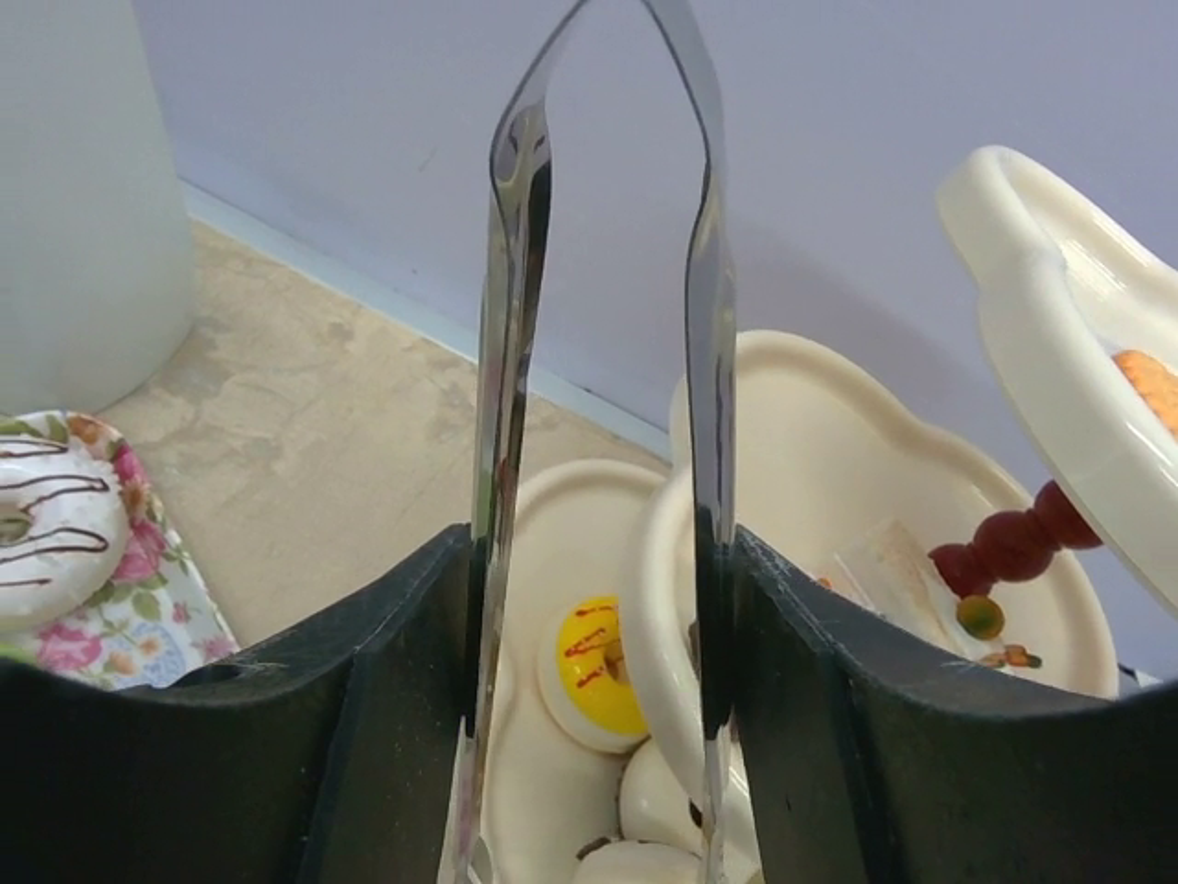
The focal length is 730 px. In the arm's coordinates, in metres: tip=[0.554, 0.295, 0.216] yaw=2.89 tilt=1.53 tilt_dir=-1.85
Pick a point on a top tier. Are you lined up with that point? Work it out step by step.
Top tier: pixel (1061, 391)
Going straight down, the gripper lands at: (387, 757)
Error right in the image ~ 0.063 m
Error up in the image ~ 0.013 m
Image right, in the arm's axes = (cos(yaw), sin(yaw)) = (cos(2.89), sin(2.89)) = (-0.969, 0.249)
Image up, in the arm's axes = (-sin(yaw), cos(yaw)) = (-0.249, -0.969)
Move = error right * image right + error up * image up = 0.063 * (-0.969, 0.249) + 0.013 * (-0.249, -0.969) = (-0.064, 0.003) m
Goal = tip + move = (0.554, 0.295) + (-0.064, 0.003) = (0.490, 0.298) m
Length of the move = sqrt((-0.064)**2 + 0.003**2) = 0.064 m
Lined up (within 0.02 m)? 0.064 >= 0.02, so no
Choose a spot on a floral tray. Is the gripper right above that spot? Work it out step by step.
Floral tray: pixel (150, 627)
Going straight down, the gripper lands at: (387, 757)
Error right in the image ~ -0.096 m
Error up in the image ~ 0.034 m
Image right, in the arm's axes = (cos(yaw), sin(yaw)) = (cos(2.89), sin(2.89)) = (-0.969, 0.249)
Image up, in the arm's axes = (-sin(yaw), cos(yaw)) = (-0.249, -0.969)
Move = error right * image right + error up * image up = -0.096 * (-0.969, 0.249) + 0.034 * (-0.249, -0.969) = (0.085, -0.057) m
Goal = tip + move = (0.554, 0.295) + (0.085, -0.057) = (0.639, 0.238) m
Length of the move = sqrt(0.085**2 + (-0.057)**2) = 0.102 m
Lined up (within 0.02 m)? 0.102 >= 0.02, so no
